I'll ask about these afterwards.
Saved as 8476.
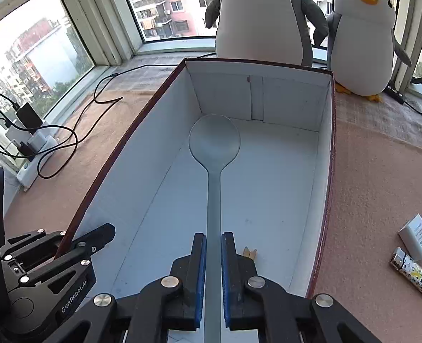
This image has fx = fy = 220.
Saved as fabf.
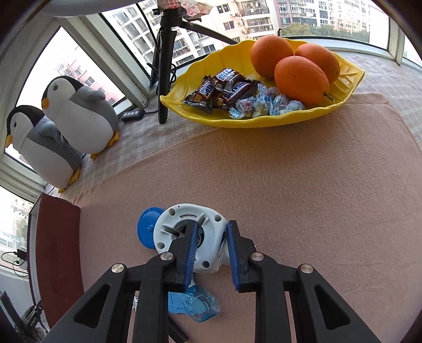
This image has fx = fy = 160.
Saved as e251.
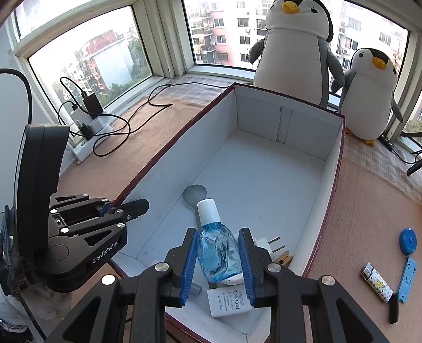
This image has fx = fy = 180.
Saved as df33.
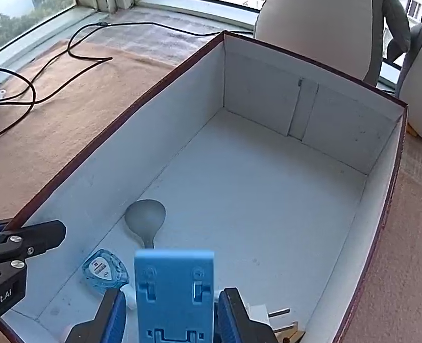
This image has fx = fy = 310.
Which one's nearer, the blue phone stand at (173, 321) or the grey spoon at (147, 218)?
blue phone stand

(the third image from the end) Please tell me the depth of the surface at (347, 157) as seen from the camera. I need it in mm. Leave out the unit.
139

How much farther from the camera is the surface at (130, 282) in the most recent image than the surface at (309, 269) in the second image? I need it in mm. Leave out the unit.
170

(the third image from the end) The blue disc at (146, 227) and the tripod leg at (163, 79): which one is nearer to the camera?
blue disc

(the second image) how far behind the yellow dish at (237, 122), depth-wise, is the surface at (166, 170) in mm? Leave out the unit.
72

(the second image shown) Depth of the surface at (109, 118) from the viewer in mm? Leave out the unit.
264

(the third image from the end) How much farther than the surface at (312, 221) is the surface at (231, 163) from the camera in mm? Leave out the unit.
54

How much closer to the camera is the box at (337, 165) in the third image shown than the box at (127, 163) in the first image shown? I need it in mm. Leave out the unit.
52

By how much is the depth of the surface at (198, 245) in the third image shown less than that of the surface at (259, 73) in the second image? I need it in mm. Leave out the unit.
97

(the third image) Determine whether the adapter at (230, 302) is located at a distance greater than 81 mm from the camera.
yes

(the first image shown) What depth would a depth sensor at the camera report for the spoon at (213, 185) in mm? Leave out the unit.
134

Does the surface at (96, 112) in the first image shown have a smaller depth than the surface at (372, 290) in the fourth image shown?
no

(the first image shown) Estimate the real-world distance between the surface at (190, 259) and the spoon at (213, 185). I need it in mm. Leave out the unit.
54

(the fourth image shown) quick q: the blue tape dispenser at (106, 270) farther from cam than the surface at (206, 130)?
no

